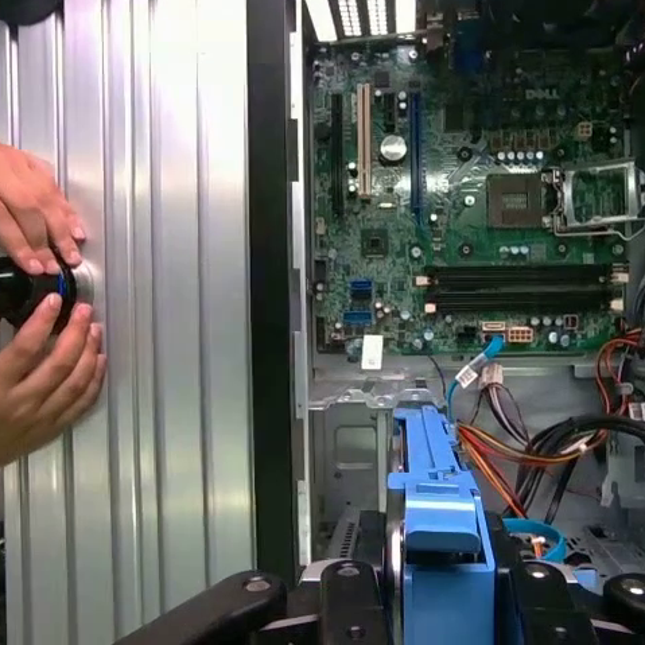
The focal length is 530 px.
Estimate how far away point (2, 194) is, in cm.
38.5
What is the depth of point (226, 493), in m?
0.444
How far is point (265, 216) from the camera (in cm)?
26.3
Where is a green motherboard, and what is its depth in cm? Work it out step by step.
Position in the image: (440, 255)
Endpoints: (467, 352), (469, 72)
Apparent size = √((469 − 467)² + (352 − 72)²) = 280 px
Real size ≈ 21.9 cm
Distance = focal length × real size / apparent size = 530 × 21.9 / 280 = 41.5 cm
